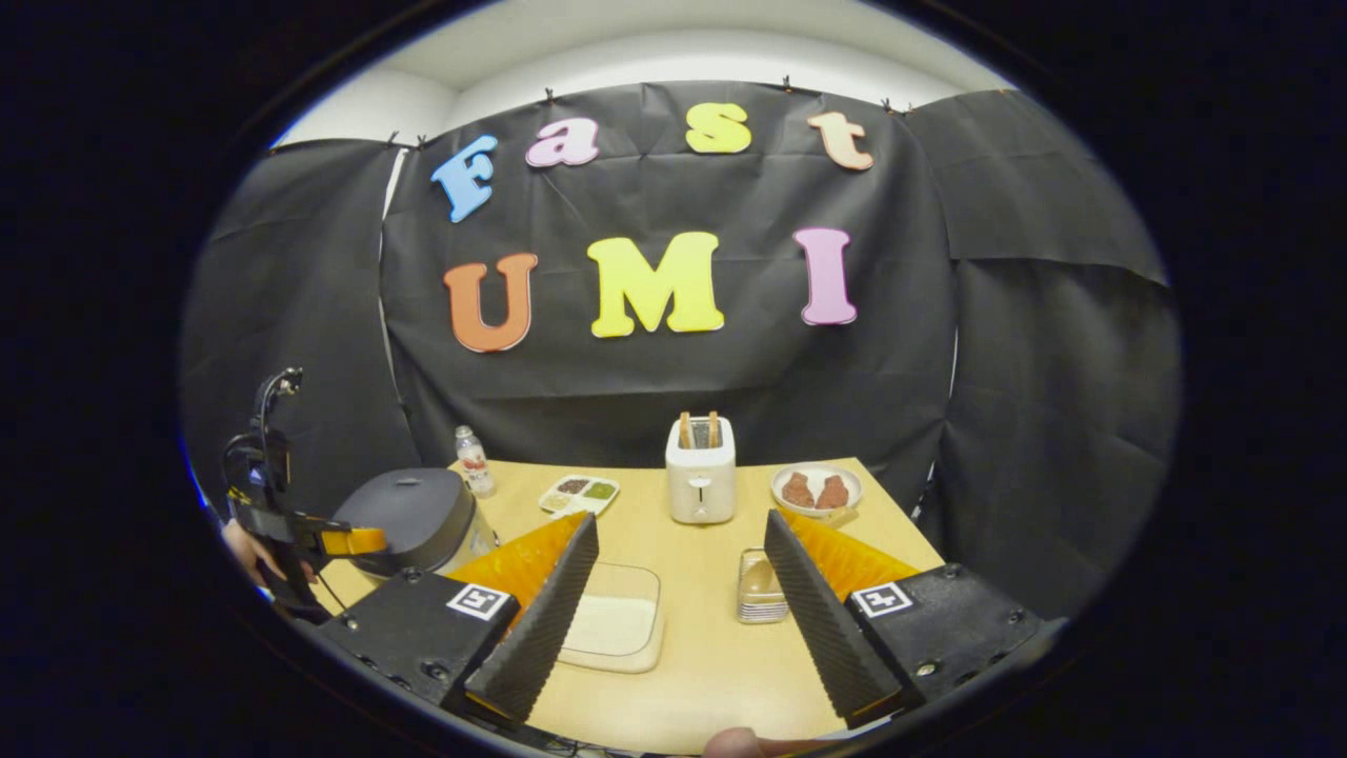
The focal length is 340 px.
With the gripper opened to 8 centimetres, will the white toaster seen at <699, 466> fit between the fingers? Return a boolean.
False
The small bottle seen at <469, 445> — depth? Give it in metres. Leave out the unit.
0.637
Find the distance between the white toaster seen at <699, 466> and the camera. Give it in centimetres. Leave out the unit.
55.7
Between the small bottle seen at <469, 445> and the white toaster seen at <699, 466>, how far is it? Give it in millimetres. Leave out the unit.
505
